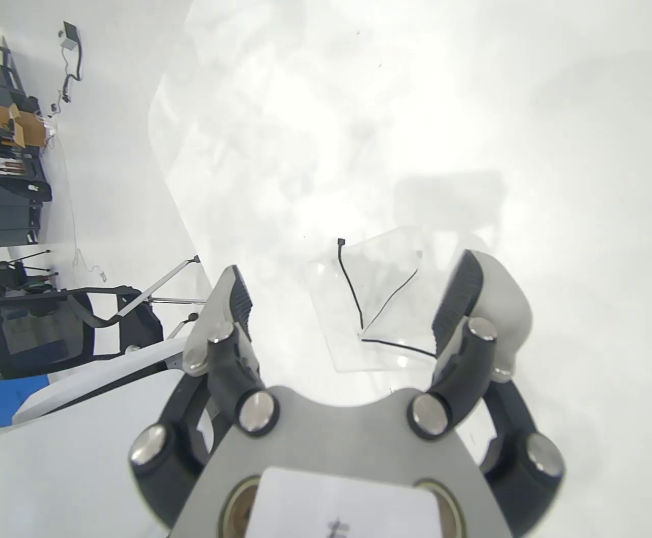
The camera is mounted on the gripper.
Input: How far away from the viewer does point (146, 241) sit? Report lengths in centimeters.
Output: 197.9cm
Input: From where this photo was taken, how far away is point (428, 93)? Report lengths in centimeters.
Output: 16.1cm
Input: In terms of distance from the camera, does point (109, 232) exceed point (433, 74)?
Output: Yep
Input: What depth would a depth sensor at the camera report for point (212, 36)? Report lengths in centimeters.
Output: 25.5cm
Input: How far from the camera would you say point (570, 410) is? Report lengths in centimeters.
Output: 14.3cm
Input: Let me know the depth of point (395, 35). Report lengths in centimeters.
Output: 16.7cm
